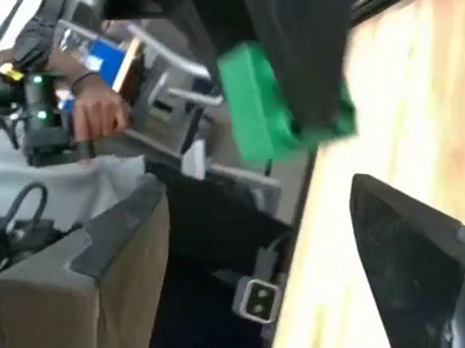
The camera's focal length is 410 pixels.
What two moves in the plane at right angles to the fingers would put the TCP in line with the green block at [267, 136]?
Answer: 0.3cm to the right and 1.6cm up
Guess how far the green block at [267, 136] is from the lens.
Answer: 10.8cm
